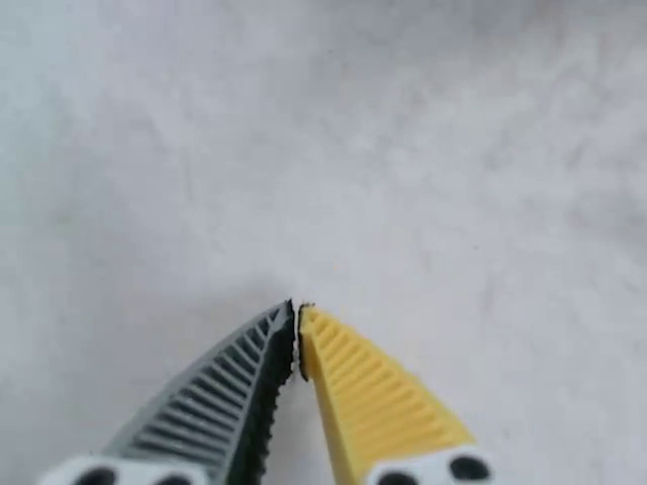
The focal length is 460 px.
Query: Tell me how far into the scene point (135,342) sits, measured from the camera.
Result: 15.7 centimeters
Query: Tell me how far into the scene point (113,331) sits, measured from the camera.
Result: 16.0 centimeters
Query: Tell me how far into the scene point (377,224) sits, measured from the camera.
Result: 14.4 centimeters
Query: Tell me how far into the scene point (602,428) sits, measured from the camera.
Result: 12.3 centimeters
Query: Tell me how far into the scene point (559,310) sits, measured from the camera.
Result: 13.0 centimeters
Query: Tell me how far into the scene point (281,188) sits, measured from the camera.
Result: 15.3 centimeters
Query: distance camera point (460,271)
Result: 13.7 centimeters
Query: What's the as-the-crow-flies distance from point (135,342) to point (377,224)?
Result: 9.2 centimeters
